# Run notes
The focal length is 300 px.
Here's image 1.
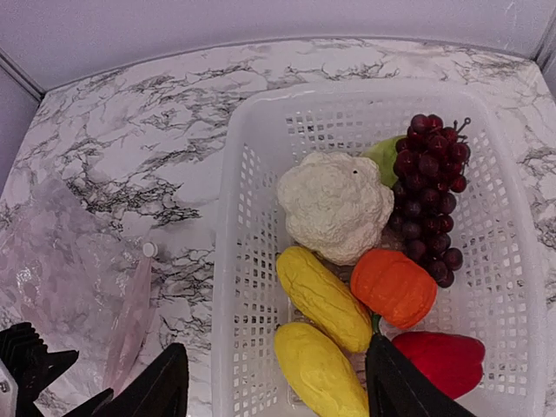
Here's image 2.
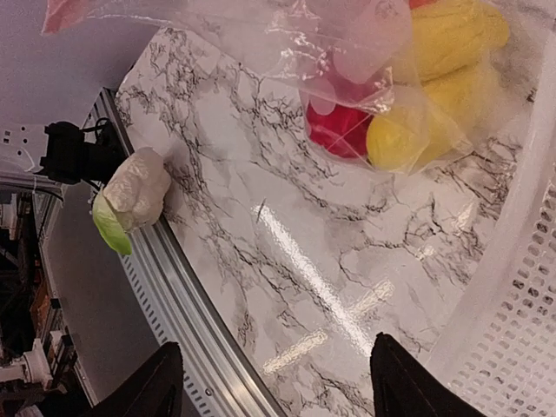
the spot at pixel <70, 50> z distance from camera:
0.444 m
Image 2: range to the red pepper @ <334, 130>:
0.217 m
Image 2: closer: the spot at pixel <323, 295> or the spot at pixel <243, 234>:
The spot at pixel <323, 295>
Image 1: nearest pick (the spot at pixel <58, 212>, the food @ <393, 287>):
The food @ <393, 287>
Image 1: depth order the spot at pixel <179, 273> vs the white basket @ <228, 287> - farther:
The spot at pixel <179, 273>
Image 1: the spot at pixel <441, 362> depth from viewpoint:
0.195 m
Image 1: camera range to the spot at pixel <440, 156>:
0.250 m
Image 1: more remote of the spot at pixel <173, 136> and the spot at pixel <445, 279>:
The spot at pixel <173, 136>
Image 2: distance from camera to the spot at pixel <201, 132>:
0.366 m
